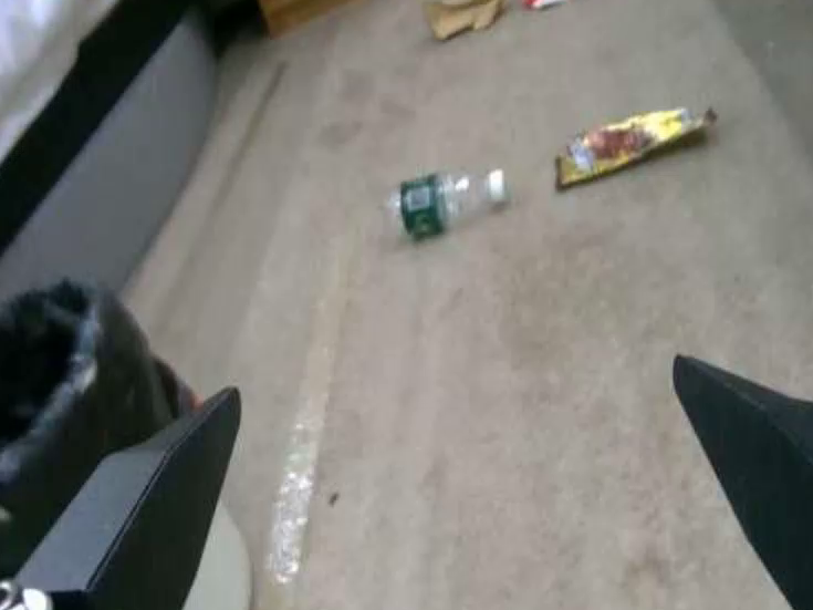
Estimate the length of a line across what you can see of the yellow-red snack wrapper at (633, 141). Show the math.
Physical span ≈ 5.8 cm
Edges: (625, 120), (640, 159)
Span in the image = √((640 − 625)² + (159 − 120)²) = 42 px
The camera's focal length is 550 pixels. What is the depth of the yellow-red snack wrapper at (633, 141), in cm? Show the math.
Distance = focal length × physical span / span in the image = 550 × 5.8 / 42 = 76.0 cm
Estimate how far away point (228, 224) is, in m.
1.067
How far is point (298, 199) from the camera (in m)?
1.019
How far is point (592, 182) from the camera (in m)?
0.739
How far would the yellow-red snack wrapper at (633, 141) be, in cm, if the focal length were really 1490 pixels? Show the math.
Distance = focal length × physical span / span in the image = 1490 × 5.8 / 42 = 205.8 cm
